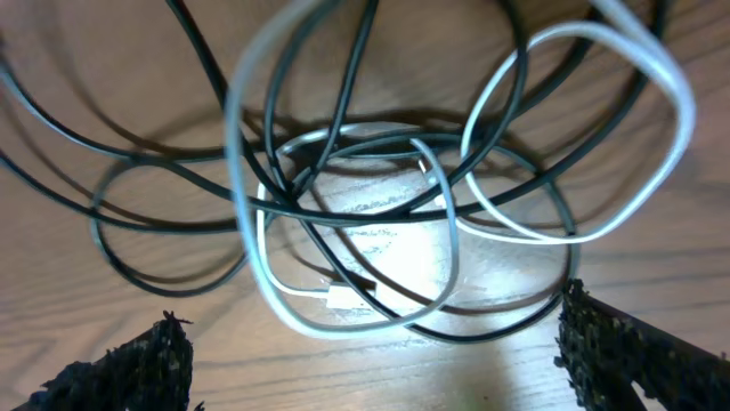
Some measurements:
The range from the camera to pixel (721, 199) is 16cm.
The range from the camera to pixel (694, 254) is 17cm.
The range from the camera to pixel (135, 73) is 18cm.
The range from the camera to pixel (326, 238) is 20cm.
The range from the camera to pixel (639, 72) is 14cm.
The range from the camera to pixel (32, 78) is 19cm.
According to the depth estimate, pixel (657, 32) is 14cm from the camera.
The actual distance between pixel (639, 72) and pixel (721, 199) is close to 7cm.
